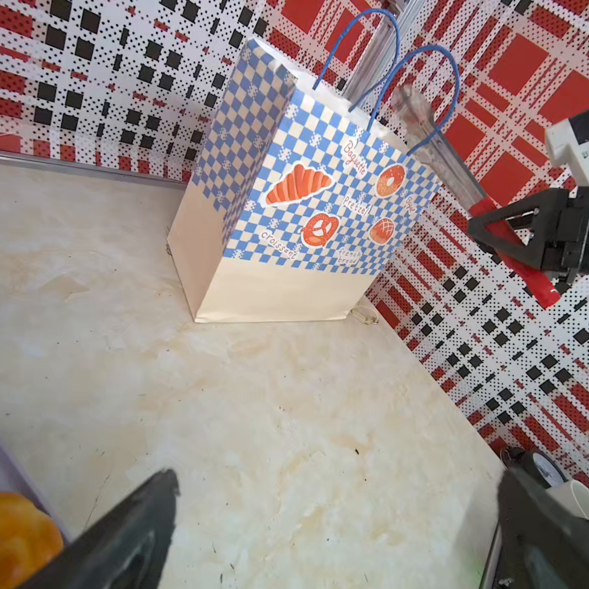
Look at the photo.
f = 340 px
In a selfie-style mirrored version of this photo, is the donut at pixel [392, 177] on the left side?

Yes

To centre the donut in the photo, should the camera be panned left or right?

Right

